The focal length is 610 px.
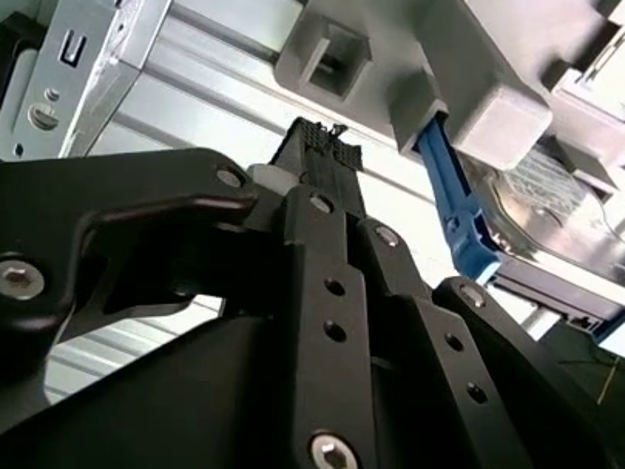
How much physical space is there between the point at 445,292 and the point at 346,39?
243mm

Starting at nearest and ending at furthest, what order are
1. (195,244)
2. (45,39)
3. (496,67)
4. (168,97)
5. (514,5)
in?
(195,244)
(45,39)
(496,67)
(514,5)
(168,97)

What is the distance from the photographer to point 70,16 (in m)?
0.171

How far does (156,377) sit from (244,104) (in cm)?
31.6

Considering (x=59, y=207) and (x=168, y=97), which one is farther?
(x=168, y=97)

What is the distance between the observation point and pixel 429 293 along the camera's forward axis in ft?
0.390

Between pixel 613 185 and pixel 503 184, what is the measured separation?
4.27 inches

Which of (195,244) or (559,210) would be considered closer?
(195,244)

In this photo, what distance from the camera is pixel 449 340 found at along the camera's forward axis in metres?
0.099

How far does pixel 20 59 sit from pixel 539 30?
0.901ft

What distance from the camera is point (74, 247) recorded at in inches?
3.11

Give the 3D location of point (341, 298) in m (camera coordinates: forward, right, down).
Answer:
(0.094, 0.004, 0.010)

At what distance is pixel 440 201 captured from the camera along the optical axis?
291mm

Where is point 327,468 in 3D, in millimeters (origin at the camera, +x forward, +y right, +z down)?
(65, 2, 24)

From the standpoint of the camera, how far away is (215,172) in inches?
4.42

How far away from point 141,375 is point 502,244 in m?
0.198

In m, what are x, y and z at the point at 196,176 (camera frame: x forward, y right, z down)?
(0.107, -0.021, -0.010)

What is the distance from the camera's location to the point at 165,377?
0.243 ft

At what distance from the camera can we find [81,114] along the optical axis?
20.5cm

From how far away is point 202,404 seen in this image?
0.240ft

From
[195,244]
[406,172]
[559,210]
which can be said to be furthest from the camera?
[406,172]

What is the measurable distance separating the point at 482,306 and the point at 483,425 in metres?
0.044

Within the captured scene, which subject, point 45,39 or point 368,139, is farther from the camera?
point 368,139
